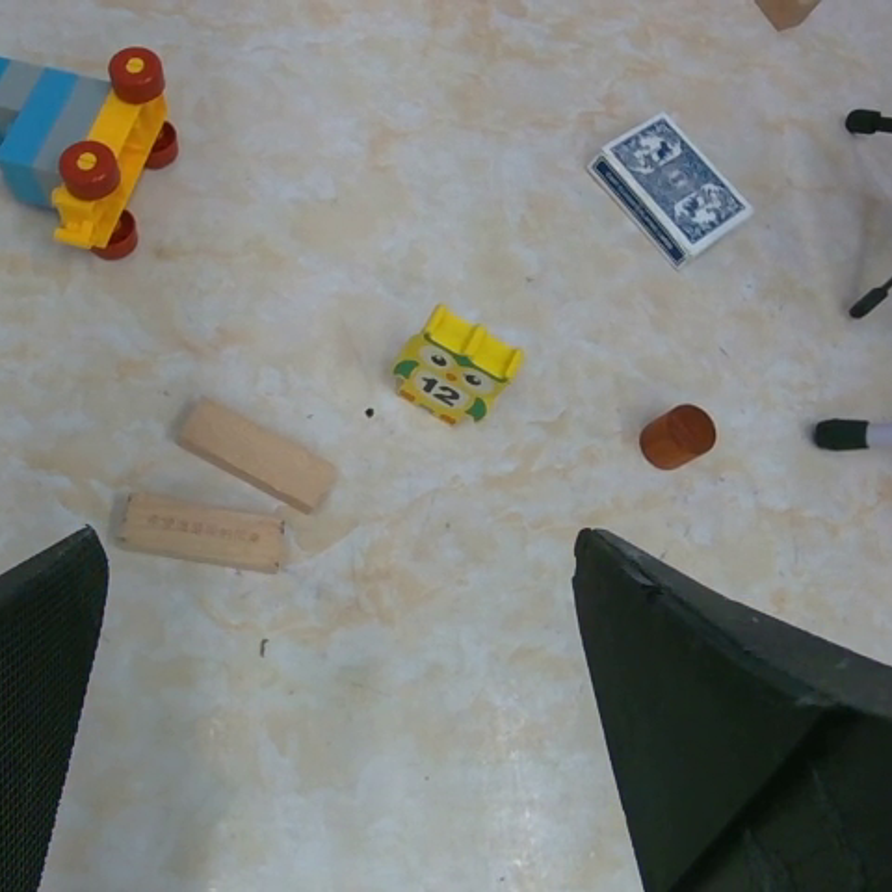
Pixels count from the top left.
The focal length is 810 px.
<question>If the screen darkens row by row starting at the bottom, which of the brown cylinder @ (679, 435) or the blue card deck goes dark first?</question>
<answer>the brown cylinder</answer>
<question>If someone said the camera shows the blue card deck on the gripper's right, would you agree or disagree?</question>
<answer>agree</answer>
<question>Which is nearer to bumping into the bottom border of the picture: the blue card deck or the brown cylinder @ (679, 435)?</question>
<answer>the brown cylinder</answer>
